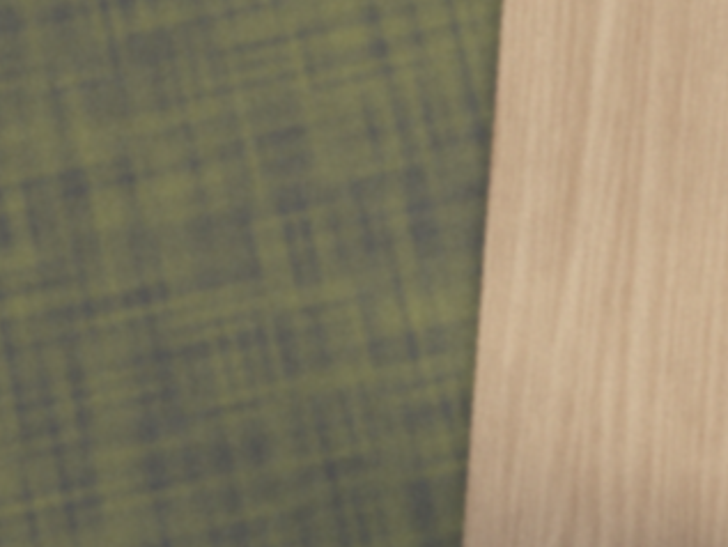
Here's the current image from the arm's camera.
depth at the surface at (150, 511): 42.1 cm.
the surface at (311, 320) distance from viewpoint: 42.4 cm.
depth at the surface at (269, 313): 42.5 cm.
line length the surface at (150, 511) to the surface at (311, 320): 7.0 cm.
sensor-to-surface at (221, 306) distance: 42.7 cm.
